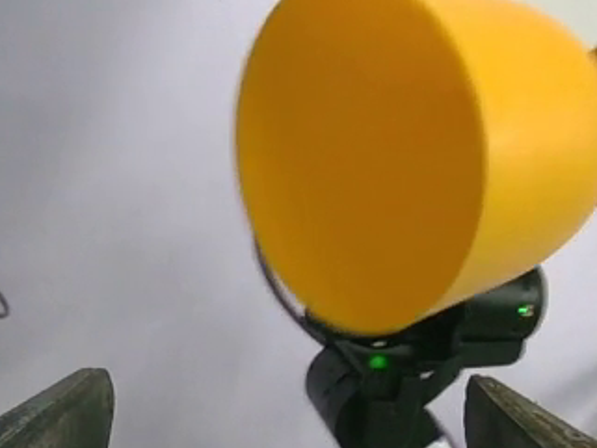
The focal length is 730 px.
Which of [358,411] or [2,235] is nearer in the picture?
[358,411]

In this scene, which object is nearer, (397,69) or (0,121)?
(397,69)

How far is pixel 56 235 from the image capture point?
73.6cm

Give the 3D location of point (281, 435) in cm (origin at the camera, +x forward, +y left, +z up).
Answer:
(79.5, 1.9, -23.7)

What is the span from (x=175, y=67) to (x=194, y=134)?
67 mm

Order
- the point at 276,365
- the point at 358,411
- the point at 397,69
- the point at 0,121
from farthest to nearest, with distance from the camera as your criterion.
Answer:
the point at 276,365 → the point at 0,121 → the point at 358,411 → the point at 397,69

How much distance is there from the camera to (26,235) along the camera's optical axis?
731mm

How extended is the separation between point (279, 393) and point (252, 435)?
2.25 inches

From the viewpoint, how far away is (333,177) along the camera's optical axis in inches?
6.89

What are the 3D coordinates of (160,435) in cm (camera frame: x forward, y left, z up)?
(77.0, 14.9, -23.0)

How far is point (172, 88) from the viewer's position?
2.441 ft

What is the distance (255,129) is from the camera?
18.9cm

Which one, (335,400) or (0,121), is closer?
(335,400)

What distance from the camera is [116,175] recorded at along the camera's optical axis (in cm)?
74.0

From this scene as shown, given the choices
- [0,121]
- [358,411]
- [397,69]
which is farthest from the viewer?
[0,121]

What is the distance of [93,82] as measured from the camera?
731mm

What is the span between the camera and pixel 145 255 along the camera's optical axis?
751 mm

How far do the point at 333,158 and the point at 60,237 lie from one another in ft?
2.02

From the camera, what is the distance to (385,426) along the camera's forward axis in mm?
418

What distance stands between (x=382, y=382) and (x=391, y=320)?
9.89 inches

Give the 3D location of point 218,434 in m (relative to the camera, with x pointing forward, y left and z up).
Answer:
(0.781, 0.088, -0.231)

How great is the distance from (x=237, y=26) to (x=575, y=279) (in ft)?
1.67

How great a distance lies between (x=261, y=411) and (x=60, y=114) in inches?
14.71
